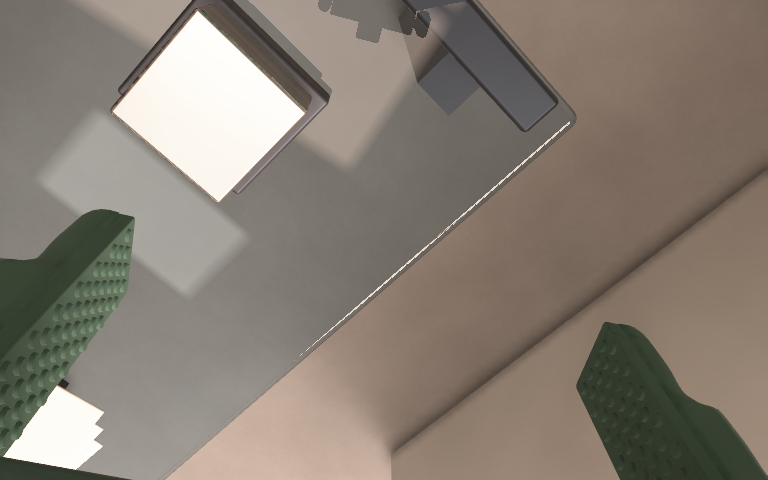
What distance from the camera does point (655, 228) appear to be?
1.32 meters

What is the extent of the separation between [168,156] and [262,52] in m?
0.09

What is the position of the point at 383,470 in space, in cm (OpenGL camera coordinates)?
(-0.1, -57.1, -158.5)

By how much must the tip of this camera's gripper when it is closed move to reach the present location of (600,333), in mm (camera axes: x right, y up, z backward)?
(56, -7, -3)

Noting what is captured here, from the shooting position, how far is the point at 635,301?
4.199 feet

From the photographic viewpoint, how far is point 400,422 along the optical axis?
1522 millimetres

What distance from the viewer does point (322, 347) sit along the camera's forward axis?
1.43 m

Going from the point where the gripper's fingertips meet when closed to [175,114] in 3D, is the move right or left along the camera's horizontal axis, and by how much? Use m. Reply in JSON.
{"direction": "left", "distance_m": 0.129}

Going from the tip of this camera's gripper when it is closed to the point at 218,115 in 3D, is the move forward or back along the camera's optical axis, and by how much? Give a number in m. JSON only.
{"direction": "forward", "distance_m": 0.254}

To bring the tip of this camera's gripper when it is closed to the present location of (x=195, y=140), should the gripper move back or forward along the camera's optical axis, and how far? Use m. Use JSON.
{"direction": "forward", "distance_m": 0.261}

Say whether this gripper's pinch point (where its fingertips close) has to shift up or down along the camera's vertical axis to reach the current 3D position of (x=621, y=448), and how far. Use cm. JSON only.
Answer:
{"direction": "down", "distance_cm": 2.8}

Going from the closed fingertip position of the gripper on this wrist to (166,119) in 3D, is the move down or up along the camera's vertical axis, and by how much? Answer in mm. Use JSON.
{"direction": "up", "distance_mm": 92}

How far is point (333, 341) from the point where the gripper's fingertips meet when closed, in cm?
129.4

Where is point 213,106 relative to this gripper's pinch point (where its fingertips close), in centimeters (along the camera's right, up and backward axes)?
(-10.4, 10.0, -25.2)

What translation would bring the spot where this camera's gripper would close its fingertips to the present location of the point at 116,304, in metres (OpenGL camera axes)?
(-0.055, 0.002, 0.012)

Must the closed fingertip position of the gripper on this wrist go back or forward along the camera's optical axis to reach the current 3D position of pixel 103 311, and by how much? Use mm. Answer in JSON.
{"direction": "back", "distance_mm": 18}

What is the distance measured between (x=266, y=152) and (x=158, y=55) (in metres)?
0.09

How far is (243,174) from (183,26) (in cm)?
9.7

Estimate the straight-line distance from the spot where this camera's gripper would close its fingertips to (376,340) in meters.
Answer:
1.29

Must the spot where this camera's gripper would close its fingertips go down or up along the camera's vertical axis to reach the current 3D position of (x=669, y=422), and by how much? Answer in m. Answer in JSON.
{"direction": "down", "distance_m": 0.018}
